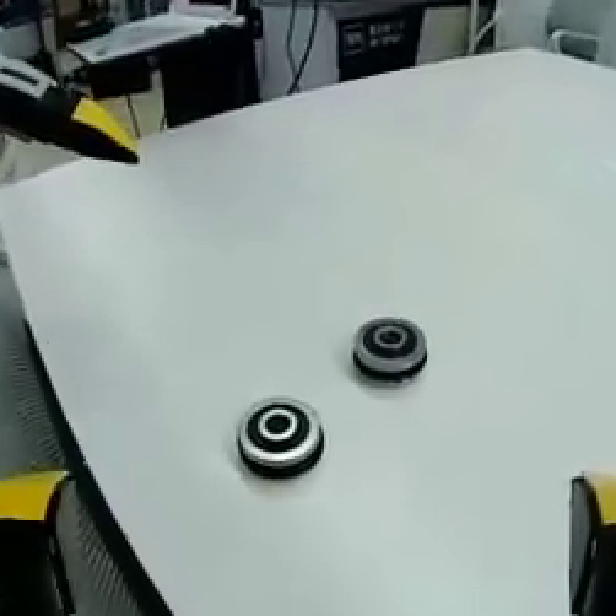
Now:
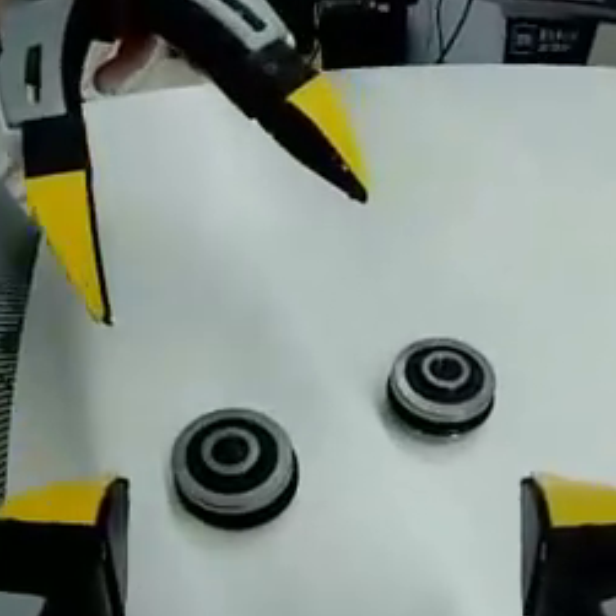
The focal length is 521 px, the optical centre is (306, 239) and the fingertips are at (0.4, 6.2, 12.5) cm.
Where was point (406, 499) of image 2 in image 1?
[390, 425]
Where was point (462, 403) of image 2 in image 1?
[406, 356]
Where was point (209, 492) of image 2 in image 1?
[268, 453]
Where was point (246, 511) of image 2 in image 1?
[294, 463]
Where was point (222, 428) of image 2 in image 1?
[268, 410]
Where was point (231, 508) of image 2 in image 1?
[284, 462]
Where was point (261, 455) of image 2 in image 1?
[298, 423]
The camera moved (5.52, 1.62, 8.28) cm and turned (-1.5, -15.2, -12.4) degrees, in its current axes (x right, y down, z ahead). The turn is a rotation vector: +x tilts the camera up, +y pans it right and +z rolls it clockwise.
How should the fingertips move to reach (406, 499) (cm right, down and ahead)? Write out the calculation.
In image 1: (390, 425)
Lens distortion: too large to triangulate
Estimated depth: about 16.3 cm
Right of the camera: about 3.5 cm
Down from the camera: about 9.1 cm
From the fingertips = (right, down, depth) - fingertips = (3.5, 9.1, 16.3) - (0.4, 6.2, 12.5) = (3.1, 2.9, 3.8) cm
If I closed now, would that point be between the fingertips? no
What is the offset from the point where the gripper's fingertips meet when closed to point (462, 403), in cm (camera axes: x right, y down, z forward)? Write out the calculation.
In image 1: (406, 356)
Lens distortion: too large to triangulate
Estimated depth: about 17.8 cm
Right of the camera: about 5.7 cm
Down from the camera: about 6.0 cm
From the fingertips = (right, down, depth) - fingertips = (5.7, 6.0, 17.8) - (0.4, 6.2, 12.5) = (5.3, -0.2, 5.3) cm
If I closed now, would that point be between the fingertips? no
